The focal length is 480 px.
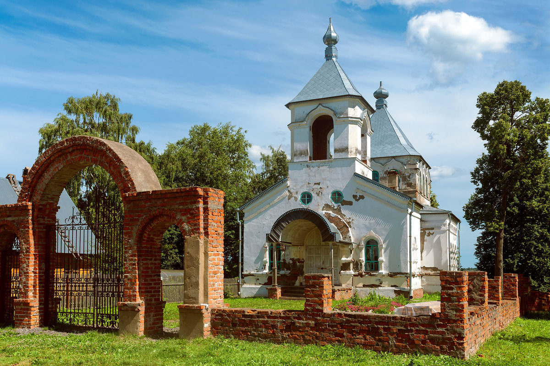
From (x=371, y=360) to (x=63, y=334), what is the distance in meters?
7.20

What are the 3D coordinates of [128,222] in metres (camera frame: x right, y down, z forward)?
(-3.29, 0.89, 10.85)

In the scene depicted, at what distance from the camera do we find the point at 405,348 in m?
8.34

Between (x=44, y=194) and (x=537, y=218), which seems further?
(x=537, y=218)

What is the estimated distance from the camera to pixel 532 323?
14.0 metres

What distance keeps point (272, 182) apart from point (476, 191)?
67.6 feet

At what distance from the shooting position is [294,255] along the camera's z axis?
79.0 feet

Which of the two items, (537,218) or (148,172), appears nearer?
(148,172)

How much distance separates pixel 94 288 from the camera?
1127 centimetres

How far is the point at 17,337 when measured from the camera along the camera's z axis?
35.9 ft

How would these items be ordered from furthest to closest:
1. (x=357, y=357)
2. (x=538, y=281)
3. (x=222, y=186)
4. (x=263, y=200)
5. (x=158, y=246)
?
(x=222, y=186)
(x=263, y=200)
(x=538, y=281)
(x=158, y=246)
(x=357, y=357)

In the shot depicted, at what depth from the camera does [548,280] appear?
783 inches

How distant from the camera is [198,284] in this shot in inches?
391

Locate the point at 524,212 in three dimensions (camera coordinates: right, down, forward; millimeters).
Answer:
(10980, 1280, 21281)

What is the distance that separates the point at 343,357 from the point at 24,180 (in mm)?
9459

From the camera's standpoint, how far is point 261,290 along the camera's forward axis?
931 inches

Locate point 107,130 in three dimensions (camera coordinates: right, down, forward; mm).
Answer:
(-10599, -3359, 30688)

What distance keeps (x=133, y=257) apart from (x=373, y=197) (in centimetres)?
1416

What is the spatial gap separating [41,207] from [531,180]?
18.0m

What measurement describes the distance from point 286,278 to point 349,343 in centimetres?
1518

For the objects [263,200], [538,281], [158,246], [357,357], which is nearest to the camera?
[357,357]

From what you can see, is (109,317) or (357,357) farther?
(109,317)

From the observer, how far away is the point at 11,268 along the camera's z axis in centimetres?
1362
